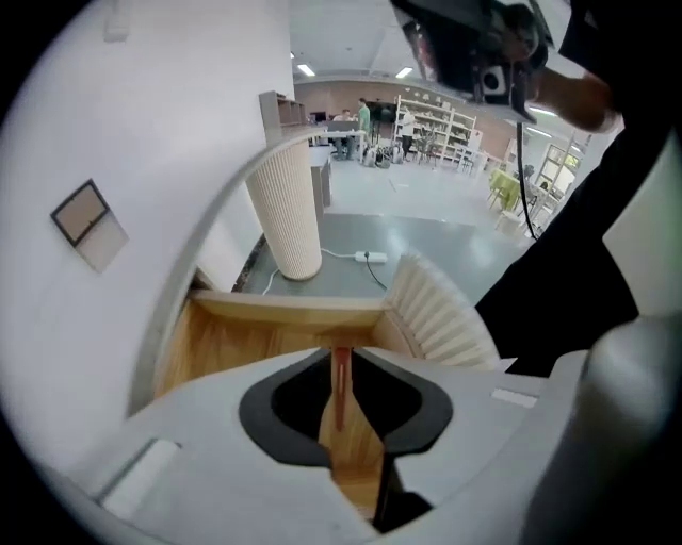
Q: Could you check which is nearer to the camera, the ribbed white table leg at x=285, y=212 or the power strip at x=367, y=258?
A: ribbed white table leg
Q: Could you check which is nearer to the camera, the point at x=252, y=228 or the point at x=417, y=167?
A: point at x=252, y=228
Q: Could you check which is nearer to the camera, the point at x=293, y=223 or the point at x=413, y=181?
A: point at x=293, y=223
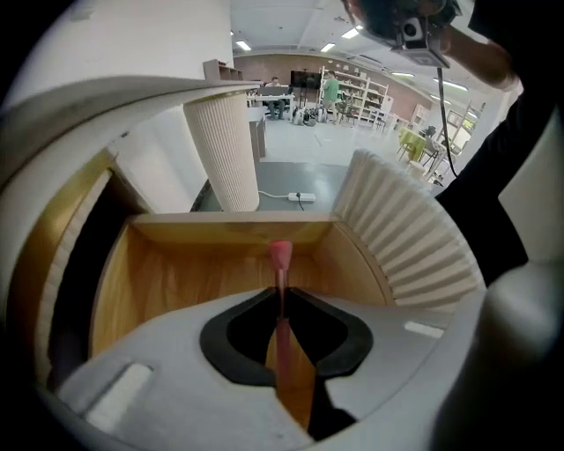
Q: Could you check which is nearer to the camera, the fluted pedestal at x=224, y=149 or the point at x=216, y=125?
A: point at x=216, y=125
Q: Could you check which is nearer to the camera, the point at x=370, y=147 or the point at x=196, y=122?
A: point at x=196, y=122
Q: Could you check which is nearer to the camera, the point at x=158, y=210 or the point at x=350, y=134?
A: point at x=158, y=210
